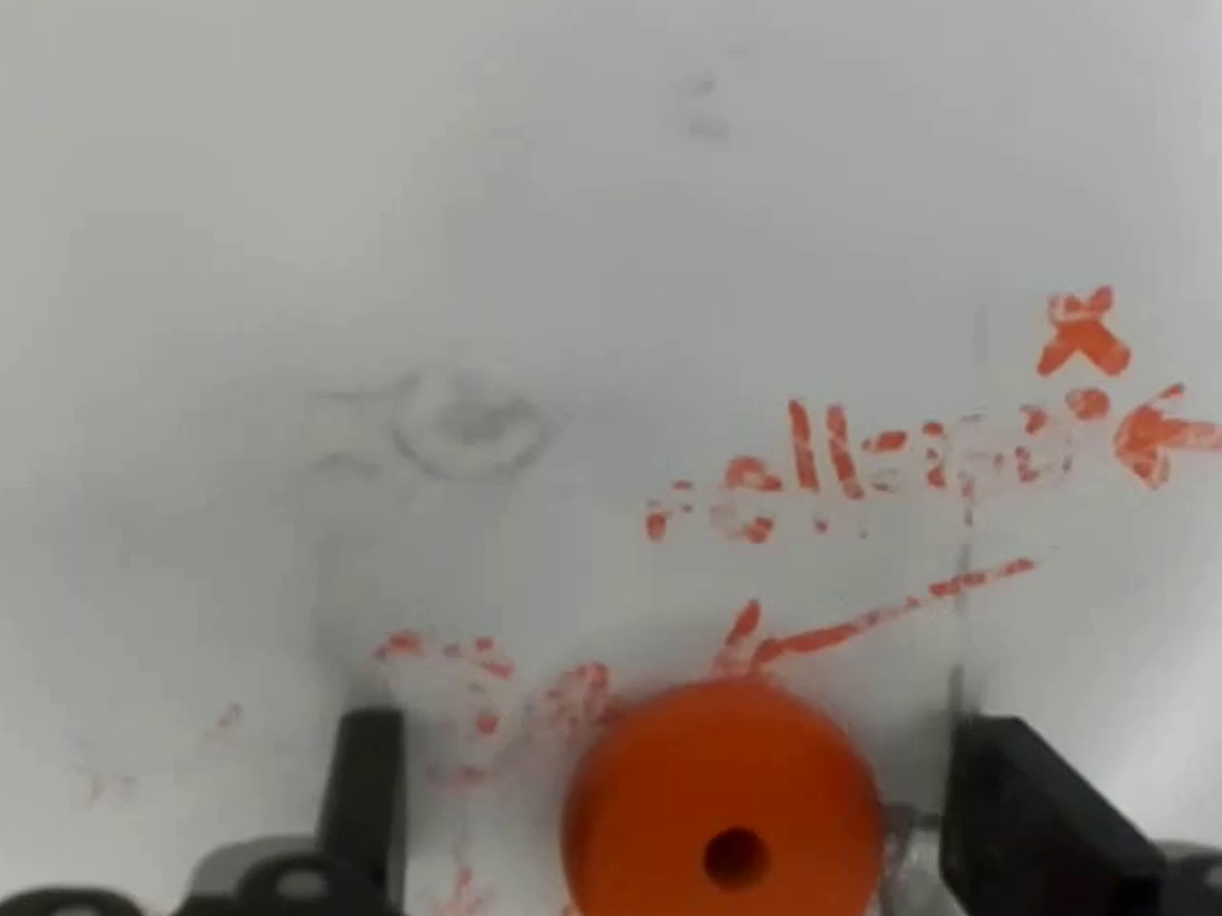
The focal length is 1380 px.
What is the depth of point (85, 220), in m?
0.144
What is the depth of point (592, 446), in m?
0.155
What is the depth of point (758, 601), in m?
0.162
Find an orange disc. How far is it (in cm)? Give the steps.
Location: (722, 841)
Edges: (568, 874), (877, 802)
Apparent size = √((877 - 568)² + (874 - 802)²) = 317 px
True size ≈ 3.6 cm
Distance from the camera = focal length × true size / apparent size = 1380 × 3.6 / 317 = 15.7 cm
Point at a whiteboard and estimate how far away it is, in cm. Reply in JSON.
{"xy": [59, 346], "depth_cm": 14.9}
